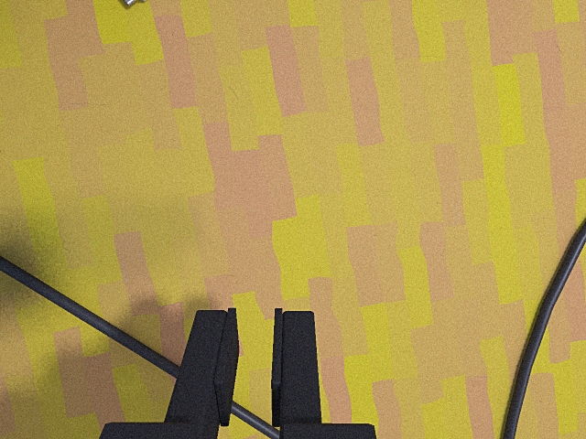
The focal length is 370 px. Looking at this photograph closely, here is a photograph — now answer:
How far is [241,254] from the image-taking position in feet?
0.65

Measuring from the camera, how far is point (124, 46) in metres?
0.19

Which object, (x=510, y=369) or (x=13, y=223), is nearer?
(x=13, y=223)

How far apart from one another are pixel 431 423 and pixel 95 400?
0.606 ft

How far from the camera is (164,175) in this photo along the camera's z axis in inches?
7.54

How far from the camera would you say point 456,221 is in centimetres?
20.9

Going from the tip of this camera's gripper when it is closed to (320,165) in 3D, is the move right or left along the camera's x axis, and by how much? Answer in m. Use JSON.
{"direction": "right", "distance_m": 0.026}

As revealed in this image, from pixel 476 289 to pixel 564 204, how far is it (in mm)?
71

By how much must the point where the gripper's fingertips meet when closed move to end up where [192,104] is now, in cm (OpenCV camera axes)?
(-3.9, -9.5, 6.7)

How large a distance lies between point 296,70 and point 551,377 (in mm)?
229

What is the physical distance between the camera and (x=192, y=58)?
190 millimetres

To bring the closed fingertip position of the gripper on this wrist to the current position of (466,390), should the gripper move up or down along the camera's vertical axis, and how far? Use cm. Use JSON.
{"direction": "down", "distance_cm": 6.2}

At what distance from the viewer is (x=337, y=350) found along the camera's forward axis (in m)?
0.21

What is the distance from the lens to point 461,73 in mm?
204

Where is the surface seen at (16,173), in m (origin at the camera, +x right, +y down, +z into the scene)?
(-0.136, -0.023, 0.185)

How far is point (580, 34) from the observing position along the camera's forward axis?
0.687 feet

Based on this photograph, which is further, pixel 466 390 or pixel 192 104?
pixel 466 390

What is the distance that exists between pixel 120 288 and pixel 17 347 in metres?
0.06

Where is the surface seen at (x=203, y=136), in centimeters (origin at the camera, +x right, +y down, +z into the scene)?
(-4.6, -4.3, 19.2)

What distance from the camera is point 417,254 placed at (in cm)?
20.8

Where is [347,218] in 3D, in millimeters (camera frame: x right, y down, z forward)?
(29, -1, 202)

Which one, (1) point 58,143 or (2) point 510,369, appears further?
(2) point 510,369

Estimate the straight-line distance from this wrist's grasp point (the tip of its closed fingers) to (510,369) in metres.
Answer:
0.17

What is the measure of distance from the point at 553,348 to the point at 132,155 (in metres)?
0.26
